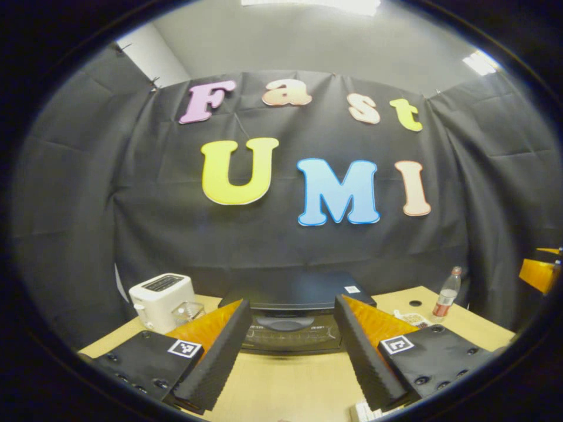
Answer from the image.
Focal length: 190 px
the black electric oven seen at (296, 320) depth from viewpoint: 330 millimetres.
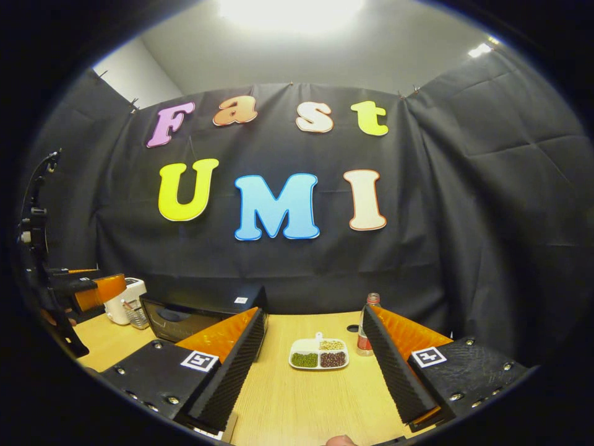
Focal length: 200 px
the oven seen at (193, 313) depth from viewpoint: 390 millimetres.
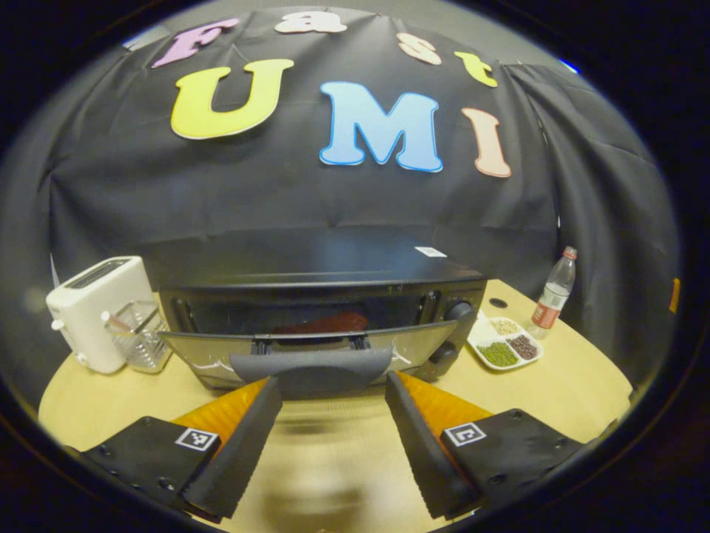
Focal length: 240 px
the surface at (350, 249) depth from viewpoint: 316 millimetres.
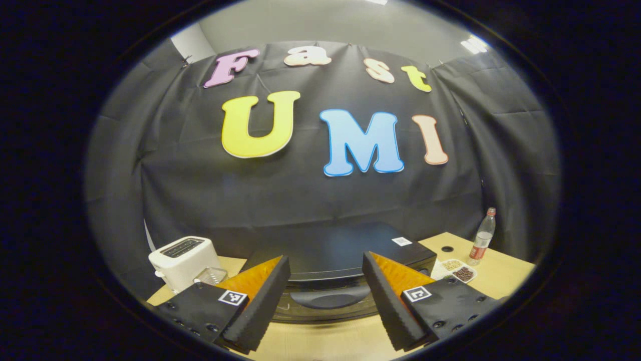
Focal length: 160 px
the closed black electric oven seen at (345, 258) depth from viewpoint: 258 millimetres.
